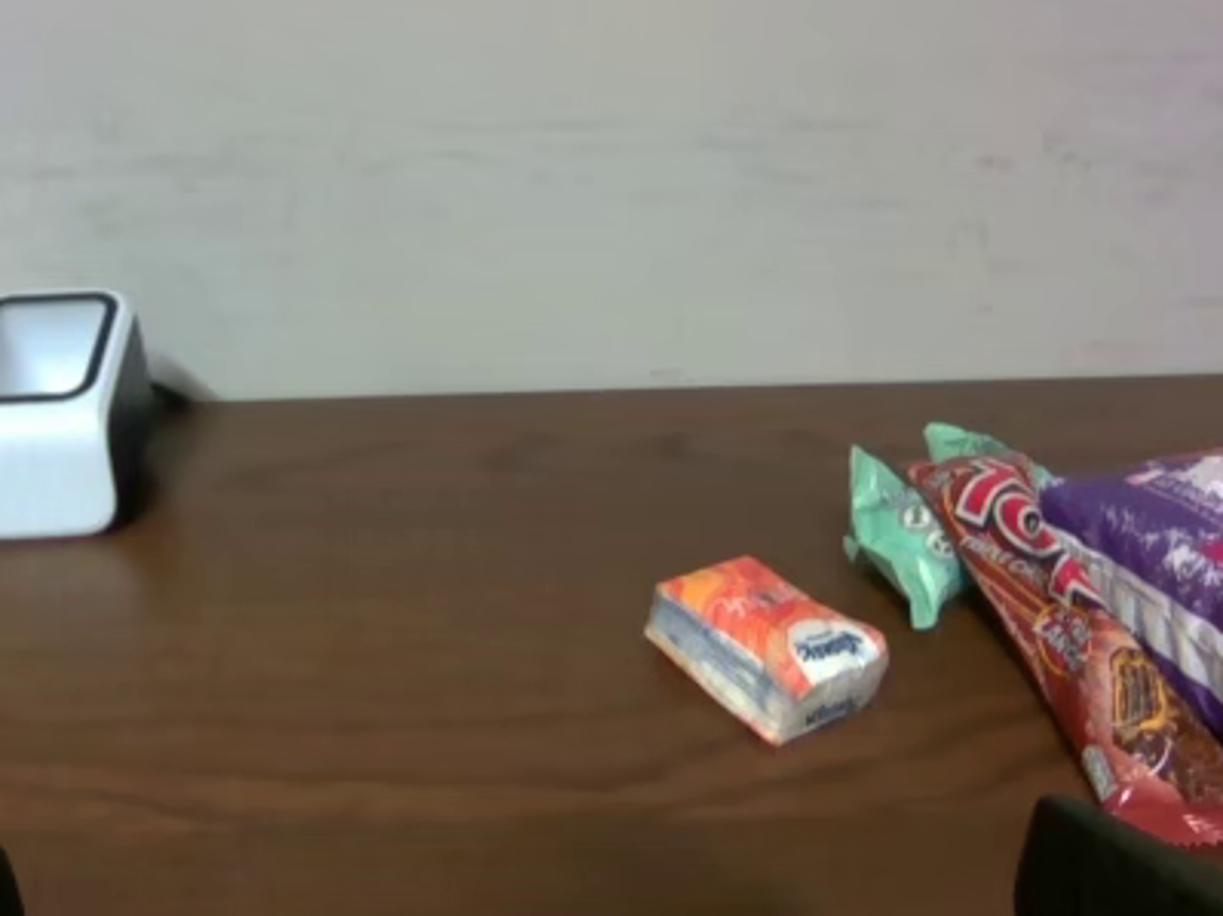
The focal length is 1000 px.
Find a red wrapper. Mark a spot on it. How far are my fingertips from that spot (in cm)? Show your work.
Where the fingertips would meet: pixel (491, 909), depth ≈ 9.5 cm
Red wrapper: pixel (1166, 776), depth ≈ 30.9 cm
Forward = object depth - fingertip depth = 30.9 - 9.5 = 21.4 cm
Right of the fingertips ≈ 21.1 cm
Down from the fingertips ≈ 3.8 cm
Total distance = √(forward² + right² + down²) = √(21.4² + 21.1² + 3.8²) = 30.3 cm
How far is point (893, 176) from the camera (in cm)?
55.4
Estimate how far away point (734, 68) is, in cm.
52.6
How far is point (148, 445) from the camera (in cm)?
56.9
